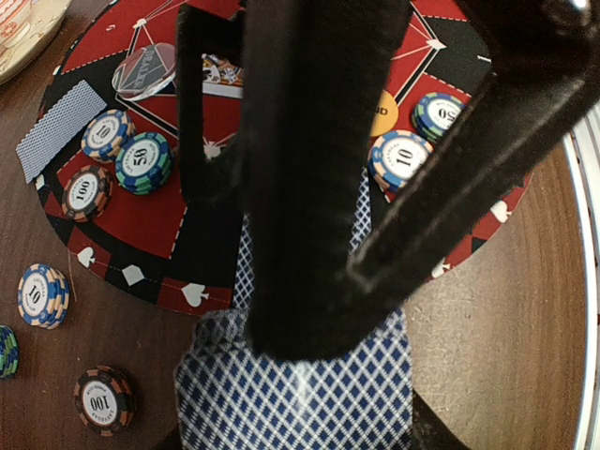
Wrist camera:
What's the z-distance of point x=394, y=342 from the camera in m? around 0.070 m
Say which is nearer to the lens: point x=437, y=434 or point x=431, y=64. point x=437, y=434
Range to point x=104, y=287 in m? around 0.165 m
